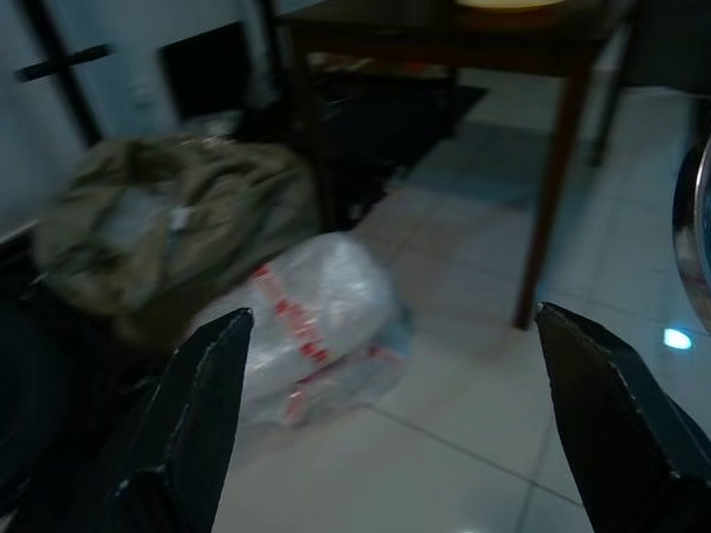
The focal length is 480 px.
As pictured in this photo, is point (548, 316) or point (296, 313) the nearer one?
point (548, 316)

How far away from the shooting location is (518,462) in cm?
91.5

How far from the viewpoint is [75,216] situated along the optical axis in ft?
3.149

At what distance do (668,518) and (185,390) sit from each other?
0.074m

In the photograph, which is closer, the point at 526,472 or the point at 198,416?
the point at 198,416

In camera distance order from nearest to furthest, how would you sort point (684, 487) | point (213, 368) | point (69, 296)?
1. point (684, 487)
2. point (213, 368)
3. point (69, 296)

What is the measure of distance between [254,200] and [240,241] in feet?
0.326

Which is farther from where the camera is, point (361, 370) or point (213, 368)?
point (361, 370)

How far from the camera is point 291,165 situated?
110.7cm

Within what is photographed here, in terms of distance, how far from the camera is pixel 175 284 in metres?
0.855

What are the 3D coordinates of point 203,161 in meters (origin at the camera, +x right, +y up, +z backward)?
(-0.347, 0.241, -1.088)

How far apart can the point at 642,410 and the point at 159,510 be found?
7.6 centimetres

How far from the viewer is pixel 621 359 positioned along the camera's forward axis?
0.279 feet

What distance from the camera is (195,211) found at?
966 mm

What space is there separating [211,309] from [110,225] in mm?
264

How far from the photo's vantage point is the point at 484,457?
3.052ft

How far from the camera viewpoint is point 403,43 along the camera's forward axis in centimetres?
90.6

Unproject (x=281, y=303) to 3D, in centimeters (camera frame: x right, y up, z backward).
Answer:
(-14.6, -7.3, -94.6)

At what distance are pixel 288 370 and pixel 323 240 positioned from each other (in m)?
0.288

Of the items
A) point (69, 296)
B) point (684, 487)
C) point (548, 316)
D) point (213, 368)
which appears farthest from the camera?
point (69, 296)

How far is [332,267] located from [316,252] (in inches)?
1.99

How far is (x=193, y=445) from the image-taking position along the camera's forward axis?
7.7cm

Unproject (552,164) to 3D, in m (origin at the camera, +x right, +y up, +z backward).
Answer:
(0.359, 0.186, -0.873)
